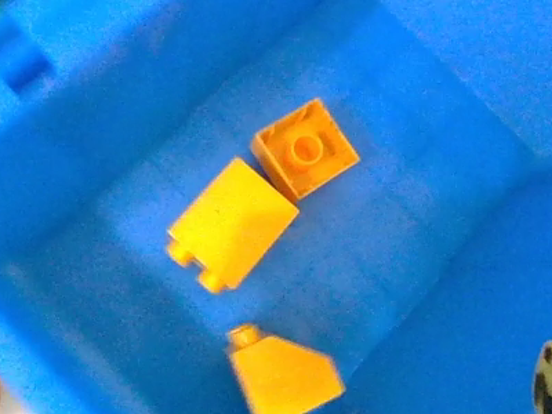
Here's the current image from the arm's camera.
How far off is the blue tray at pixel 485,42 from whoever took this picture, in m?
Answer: about 0.225 metres
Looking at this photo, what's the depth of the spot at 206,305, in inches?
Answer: about 8.8 inches
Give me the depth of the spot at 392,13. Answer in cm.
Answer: about 25.0 centimetres
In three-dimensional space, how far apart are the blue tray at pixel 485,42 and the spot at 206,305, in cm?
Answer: about 15.9 centimetres
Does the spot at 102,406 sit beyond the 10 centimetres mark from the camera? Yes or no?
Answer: yes
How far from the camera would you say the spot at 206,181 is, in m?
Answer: about 0.229 metres
